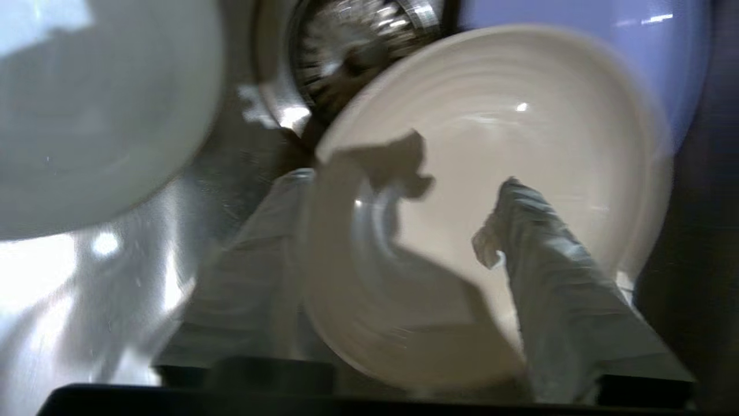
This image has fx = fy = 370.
**Question:** Can you tell how far pixel (444,69) is from the camera in cm? Answer in JSON.
**Answer:** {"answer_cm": 17.7}

**Question:** Can you tell how far the bowl at (86,115) is from the camera in cm? Answer in JSON.
**Answer:** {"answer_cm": 15.2}

**Question:** Can you tell how far pixel (220,141) is from the camera in cm? Answer in JSON.
**Answer:** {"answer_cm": 18.1}

**Question:** Can you tell how far pixel (297,58) is from the camera in cm? Answer in JSON.
**Answer:** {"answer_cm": 18.8}

**Question:** Can you tell how far pixel (294,47) is from the camera in cm? Answer in JSON.
**Answer:** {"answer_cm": 18.6}

**Question:** Can you tell how far pixel (710,69) is from the camera in cm? Answer in JSON.
**Answer:** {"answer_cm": 25.4}

**Question:** From where this photo was taken, how far away is pixel (343,240) in cm? Answer in JSON.
**Answer:** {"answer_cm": 19.7}

**Question:** the depth at pixel (463,91) in cm? Answer in JSON.
**Answer:** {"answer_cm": 19.0}

